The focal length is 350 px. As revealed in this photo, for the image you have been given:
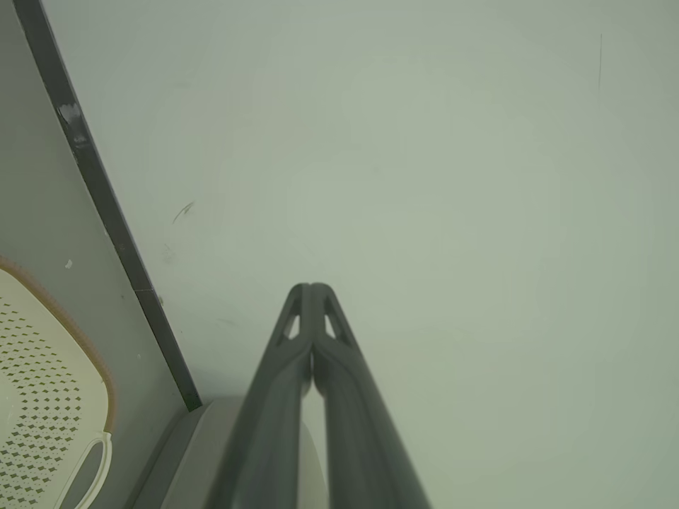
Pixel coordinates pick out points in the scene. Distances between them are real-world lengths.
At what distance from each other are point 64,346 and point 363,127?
490 mm

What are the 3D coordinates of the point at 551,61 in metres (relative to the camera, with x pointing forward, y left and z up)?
(0.452, -0.278, 0.253)

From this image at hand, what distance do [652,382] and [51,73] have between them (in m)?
1.219

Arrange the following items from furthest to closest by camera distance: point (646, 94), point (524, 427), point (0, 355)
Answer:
point (524, 427) > point (646, 94) > point (0, 355)

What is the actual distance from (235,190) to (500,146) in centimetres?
41.9

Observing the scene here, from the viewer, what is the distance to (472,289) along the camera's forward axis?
0.632 metres

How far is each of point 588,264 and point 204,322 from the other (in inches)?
28.60

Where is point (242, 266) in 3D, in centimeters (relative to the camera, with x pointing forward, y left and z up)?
(65.3, 18.5, -2.4)

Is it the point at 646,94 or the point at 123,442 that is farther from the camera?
the point at 123,442

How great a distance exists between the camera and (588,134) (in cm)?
49.2

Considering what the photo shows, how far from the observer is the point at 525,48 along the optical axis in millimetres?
448

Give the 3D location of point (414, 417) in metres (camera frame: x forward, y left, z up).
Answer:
(0.806, -0.171, -0.371)

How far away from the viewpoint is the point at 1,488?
13.93 inches

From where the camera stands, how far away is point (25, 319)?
0.355 meters

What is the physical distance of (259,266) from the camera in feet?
2.126

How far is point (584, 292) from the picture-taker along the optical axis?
0.614 meters

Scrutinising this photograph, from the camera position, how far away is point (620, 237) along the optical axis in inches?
22.09

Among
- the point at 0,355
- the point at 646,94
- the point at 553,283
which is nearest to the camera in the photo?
the point at 0,355

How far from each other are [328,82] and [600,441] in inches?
37.32

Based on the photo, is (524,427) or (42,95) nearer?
(42,95)

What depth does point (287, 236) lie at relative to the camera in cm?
61.3

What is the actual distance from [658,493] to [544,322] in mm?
683
